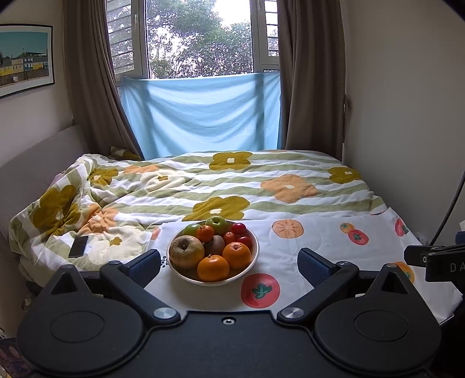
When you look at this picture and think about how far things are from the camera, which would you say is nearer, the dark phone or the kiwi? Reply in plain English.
It's the kiwi.

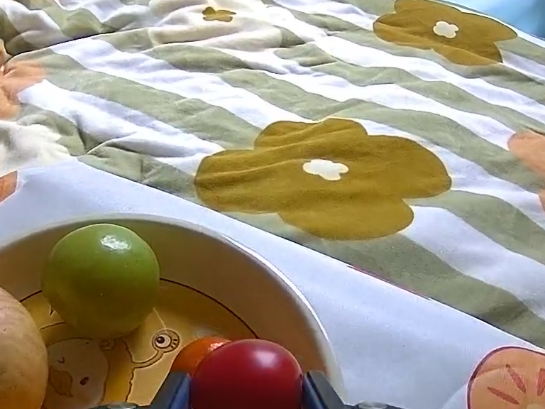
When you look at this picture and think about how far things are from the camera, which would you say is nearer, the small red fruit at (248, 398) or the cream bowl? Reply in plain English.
It's the small red fruit.

